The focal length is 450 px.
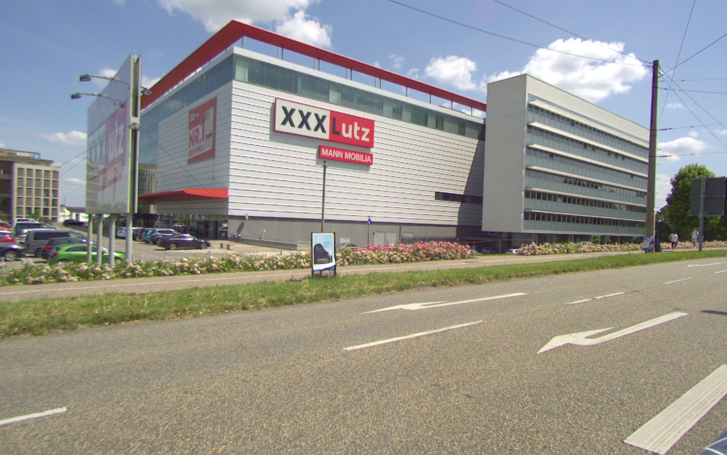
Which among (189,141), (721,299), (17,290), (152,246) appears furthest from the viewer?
(189,141)

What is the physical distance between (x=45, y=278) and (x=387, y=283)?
838 cm

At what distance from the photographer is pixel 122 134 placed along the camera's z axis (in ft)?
41.5

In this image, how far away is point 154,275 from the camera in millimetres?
12356

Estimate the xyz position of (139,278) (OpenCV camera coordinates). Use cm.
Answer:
(-579, 128, 1151)

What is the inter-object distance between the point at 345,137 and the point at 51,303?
63605 mm

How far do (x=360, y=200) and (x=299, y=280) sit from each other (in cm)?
6181

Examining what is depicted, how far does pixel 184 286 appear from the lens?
977 cm

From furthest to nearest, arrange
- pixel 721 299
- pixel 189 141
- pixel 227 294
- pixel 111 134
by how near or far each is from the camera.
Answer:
pixel 189 141 → pixel 111 134 → pixel 721 299 → pixel 227 294

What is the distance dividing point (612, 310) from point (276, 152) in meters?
57.6

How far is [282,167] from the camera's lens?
63.0 meters

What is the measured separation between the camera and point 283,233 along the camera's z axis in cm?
6358

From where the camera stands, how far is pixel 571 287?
1208 cm

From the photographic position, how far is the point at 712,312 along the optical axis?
8290mm

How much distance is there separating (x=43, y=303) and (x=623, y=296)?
1164cm

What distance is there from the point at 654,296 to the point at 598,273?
6.13m

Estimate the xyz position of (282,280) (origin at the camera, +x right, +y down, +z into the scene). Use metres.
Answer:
(-1.92, 1.21, 10.57)

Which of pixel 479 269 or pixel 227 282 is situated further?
pixel 479 269

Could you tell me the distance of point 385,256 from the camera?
1800cm

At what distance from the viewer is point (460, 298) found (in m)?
9.80

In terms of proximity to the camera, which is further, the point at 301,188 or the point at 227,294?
the point at 301,188

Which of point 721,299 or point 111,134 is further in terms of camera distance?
point 111,134

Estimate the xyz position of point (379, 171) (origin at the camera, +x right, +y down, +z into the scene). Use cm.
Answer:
(269, -900, 7457)
